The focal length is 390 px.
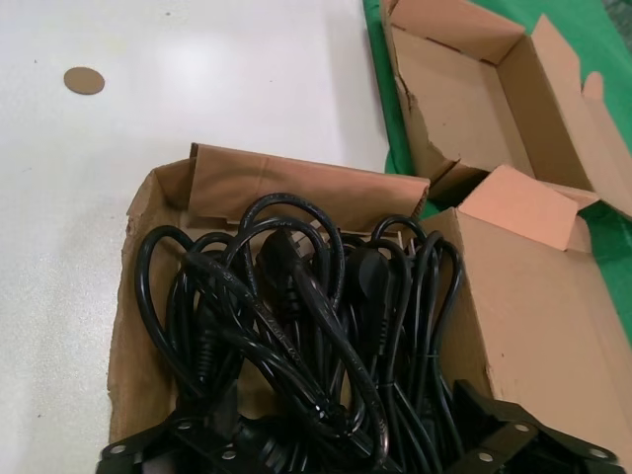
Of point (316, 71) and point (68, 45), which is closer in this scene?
point (68, 45)

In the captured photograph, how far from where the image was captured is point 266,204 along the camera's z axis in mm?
232

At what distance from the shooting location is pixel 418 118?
0.332 metres

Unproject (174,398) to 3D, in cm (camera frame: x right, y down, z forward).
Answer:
(-8.0, 8.9, 21.5)

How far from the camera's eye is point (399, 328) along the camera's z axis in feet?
0.797

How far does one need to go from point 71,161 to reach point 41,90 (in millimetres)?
61

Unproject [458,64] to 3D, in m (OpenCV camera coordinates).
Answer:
(0.173, -0.216, 0.474)

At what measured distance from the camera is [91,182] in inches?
9.93

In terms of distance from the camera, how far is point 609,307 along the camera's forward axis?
39.0 centimetres

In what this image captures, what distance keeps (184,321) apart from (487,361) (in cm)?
19.6

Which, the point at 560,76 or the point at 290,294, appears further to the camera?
the point at 560,76

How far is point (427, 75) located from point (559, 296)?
0.892 feet

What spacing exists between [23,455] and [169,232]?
0.128m

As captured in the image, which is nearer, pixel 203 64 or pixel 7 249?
pixel 7 249

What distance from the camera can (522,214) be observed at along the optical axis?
13.55 inches

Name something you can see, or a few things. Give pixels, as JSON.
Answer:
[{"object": "cords", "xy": [296, 307]}]

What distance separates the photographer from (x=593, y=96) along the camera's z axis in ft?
1.922

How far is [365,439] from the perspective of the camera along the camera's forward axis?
176 mm
